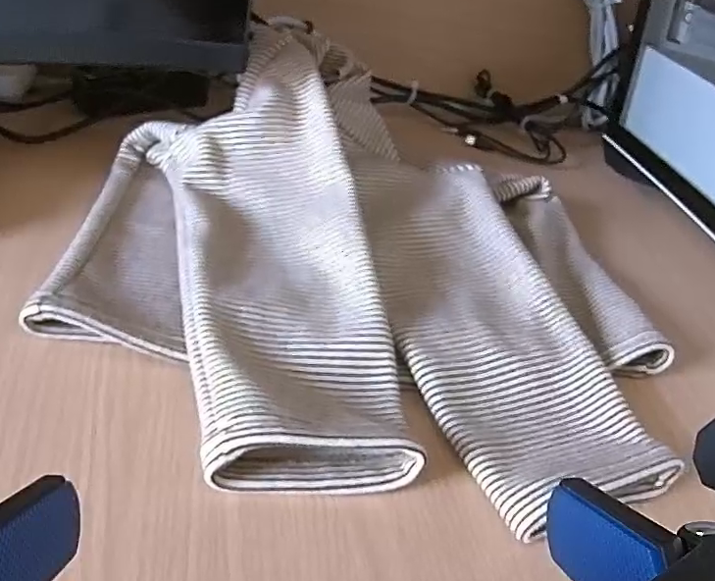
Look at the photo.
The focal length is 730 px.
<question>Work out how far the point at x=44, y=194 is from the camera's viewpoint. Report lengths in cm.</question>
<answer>46 cm.</answer>
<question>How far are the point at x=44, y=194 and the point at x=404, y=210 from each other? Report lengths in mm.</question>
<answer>238 mm.</answer>
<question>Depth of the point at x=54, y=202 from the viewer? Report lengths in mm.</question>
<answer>449 mm.</answer>
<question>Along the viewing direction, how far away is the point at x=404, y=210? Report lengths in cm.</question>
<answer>46 cm.</answer>
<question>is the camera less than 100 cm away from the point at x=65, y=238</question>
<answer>Yes.</answer>
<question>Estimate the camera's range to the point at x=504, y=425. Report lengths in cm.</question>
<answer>33 cm.</answer>
